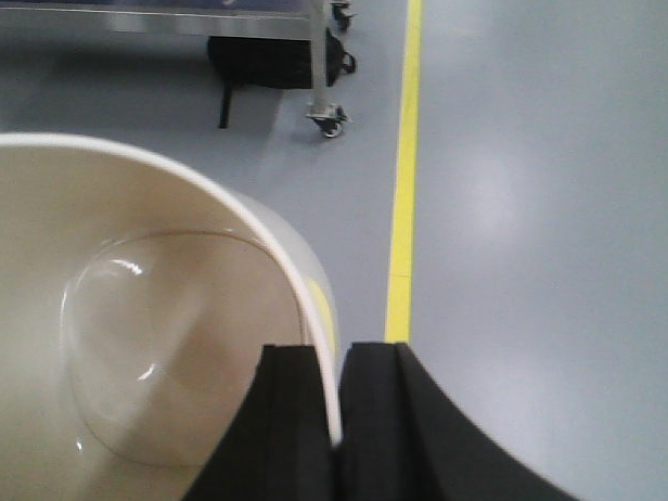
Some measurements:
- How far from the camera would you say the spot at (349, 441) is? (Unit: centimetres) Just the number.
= 9.5
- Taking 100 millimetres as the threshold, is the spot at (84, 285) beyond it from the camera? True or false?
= True.
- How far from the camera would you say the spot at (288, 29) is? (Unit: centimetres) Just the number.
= 142.3
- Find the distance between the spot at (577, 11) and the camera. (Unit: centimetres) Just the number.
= 211.6
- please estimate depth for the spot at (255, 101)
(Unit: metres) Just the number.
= 1.834
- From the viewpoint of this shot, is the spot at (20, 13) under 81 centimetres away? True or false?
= False.
